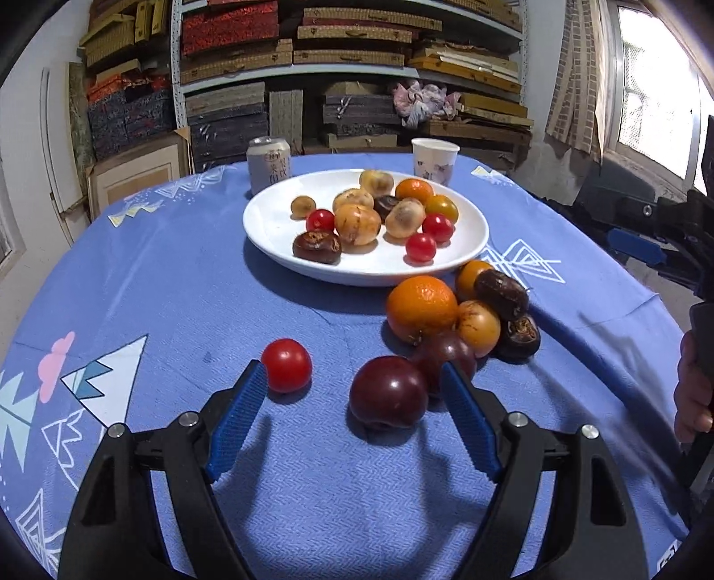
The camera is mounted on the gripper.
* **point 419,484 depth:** 11 centimetres.
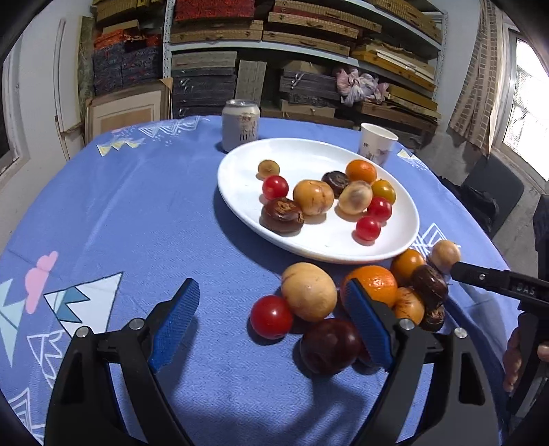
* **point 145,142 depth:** 37 centimetres.
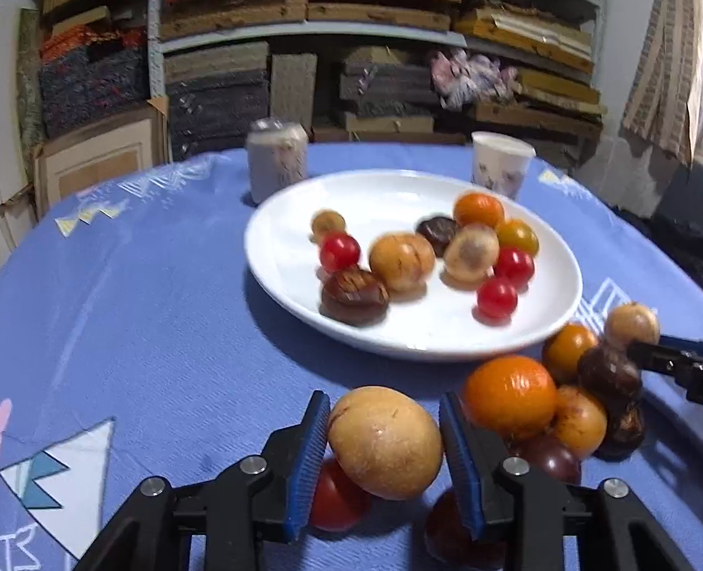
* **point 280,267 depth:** 24 centimetres.
